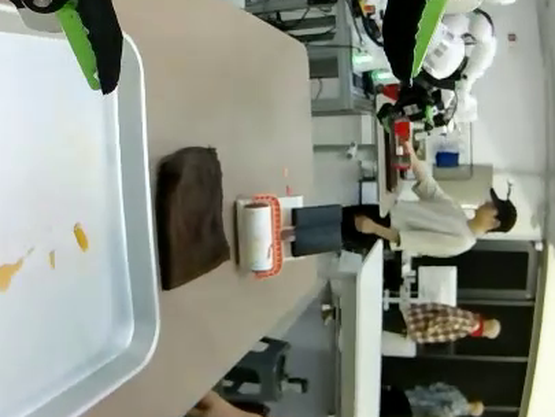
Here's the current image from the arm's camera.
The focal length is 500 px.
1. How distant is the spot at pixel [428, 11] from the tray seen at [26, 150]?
1.2ft
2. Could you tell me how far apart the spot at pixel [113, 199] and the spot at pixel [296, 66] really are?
2.4ft
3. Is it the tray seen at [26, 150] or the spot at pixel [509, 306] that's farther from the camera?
the spot at pixel [509, 306]
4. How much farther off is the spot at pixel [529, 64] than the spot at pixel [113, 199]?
14.0ft
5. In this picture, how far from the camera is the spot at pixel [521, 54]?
15.7ft
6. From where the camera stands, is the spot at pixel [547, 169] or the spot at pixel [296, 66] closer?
the spot at pixel [296, 66]
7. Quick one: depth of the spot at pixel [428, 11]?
0.4ft
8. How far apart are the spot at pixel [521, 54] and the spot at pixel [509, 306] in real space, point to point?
9.0ft
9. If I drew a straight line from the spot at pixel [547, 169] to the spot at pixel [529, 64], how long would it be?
3.8ft
